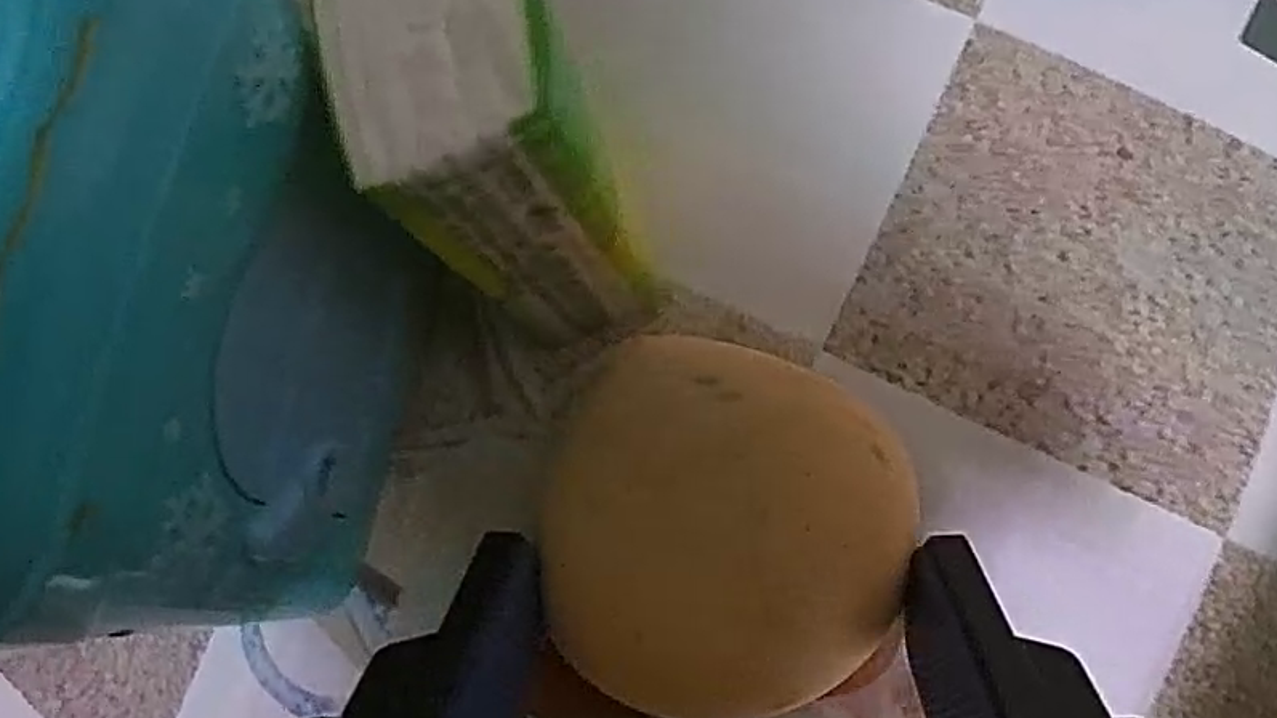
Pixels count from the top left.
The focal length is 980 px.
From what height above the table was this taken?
Approximately 139 mm
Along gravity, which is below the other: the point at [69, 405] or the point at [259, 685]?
The point at [259, 685]
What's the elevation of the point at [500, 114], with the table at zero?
Approximately 62 mm
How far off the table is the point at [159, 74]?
Approximately 81 mm
